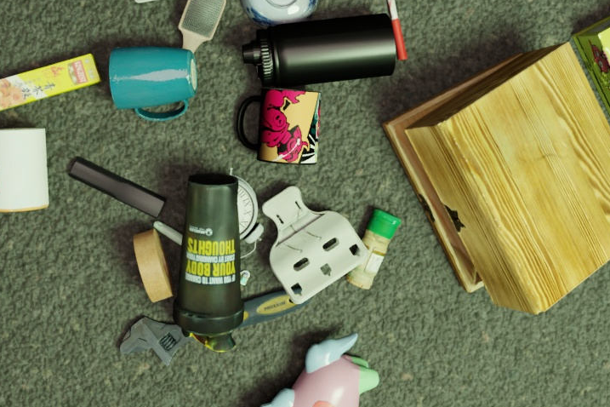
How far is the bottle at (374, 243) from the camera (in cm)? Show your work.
Endpoints: (388, 213), (356, 286)
Actual size ≈ 11.3 cm
Apparent size = sqrt((388 - 356)^2 + (286 - 213)^2) = 80 px
Focal length ≈ 780 px
Depth = focal length * actual size / apparent size = 780 * 11.3 / 80 = 110.2 cm
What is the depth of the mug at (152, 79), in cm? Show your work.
Endpoints: (109, 83), (197, 83)
Actual size ≈ 11.8 cm
Apparent size = 197 - 109 = 88 px
Depth = focal length * actual size / apparent size = 780 * 11.8 / 88 = 104.6 cm
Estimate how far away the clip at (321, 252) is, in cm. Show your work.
Endpoints: (276, 194), (333, 282)
Actual size ≈ 14.8 cm
Apparent size = sqrt((333 - 276)^2 + (282 - 194)^2) = 105 px
Depth = focal length * actual size / apparent size = 780 * 14.8 / 105 = 109.9 cm
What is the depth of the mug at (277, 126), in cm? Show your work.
Endpoints: (234, 126), (320, 126)
Actual size ≈ 11.7 cm
Apparent size = 320 - 234 = 86 px
Depth = focal length * actual size / apparent size = 780 * 11.7 / 86 = 106.1 cm
